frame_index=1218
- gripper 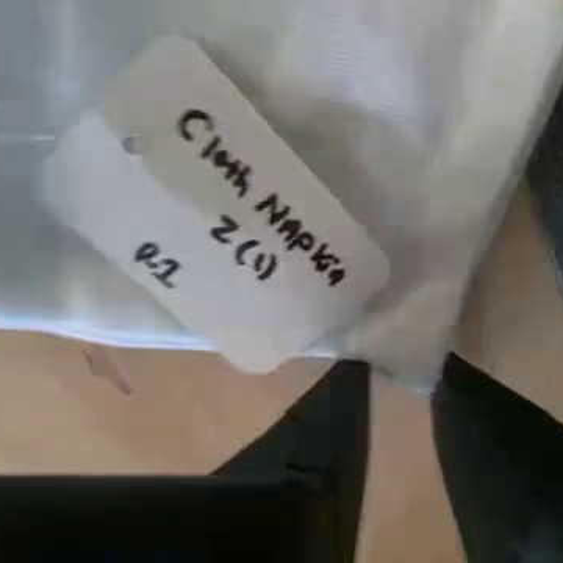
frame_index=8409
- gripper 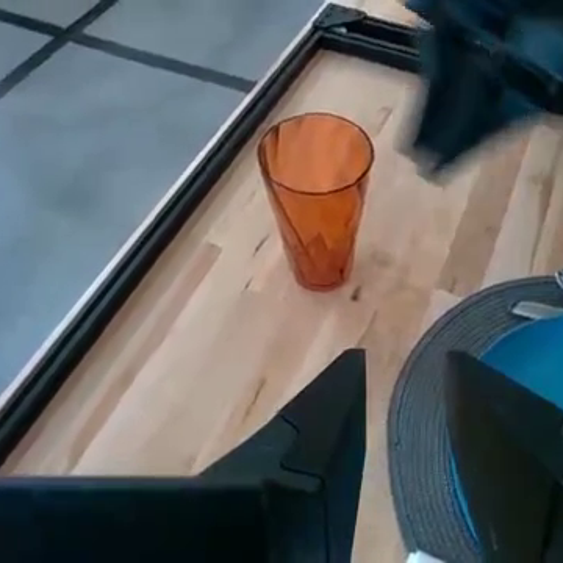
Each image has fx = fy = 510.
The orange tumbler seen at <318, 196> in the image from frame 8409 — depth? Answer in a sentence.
The camera sees the orange tumbler seen at <318, 196> in the image from frame 8409 at a depth of 0.390 meters.

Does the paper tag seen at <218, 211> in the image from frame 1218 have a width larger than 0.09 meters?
no

